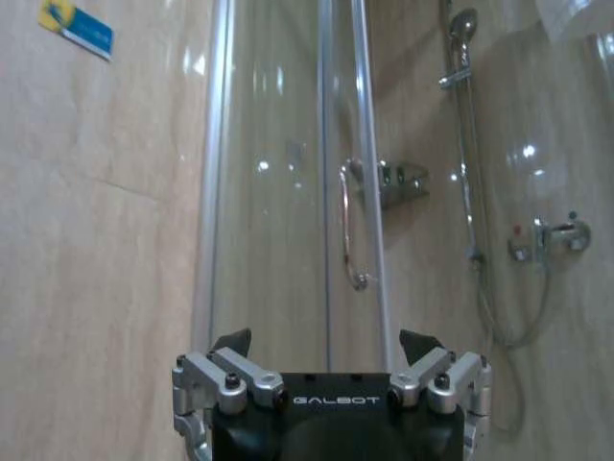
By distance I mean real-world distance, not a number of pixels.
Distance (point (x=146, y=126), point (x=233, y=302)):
37 cm
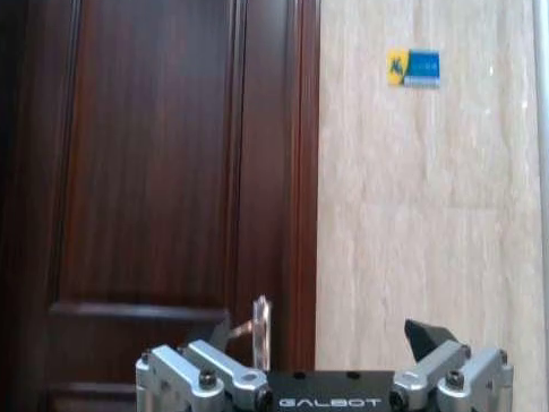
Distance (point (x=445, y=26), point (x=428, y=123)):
17 cm
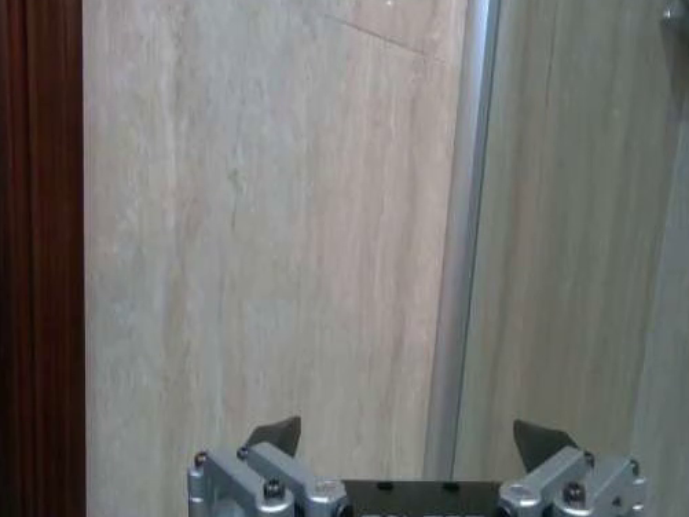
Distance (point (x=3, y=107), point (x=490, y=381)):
62 cm
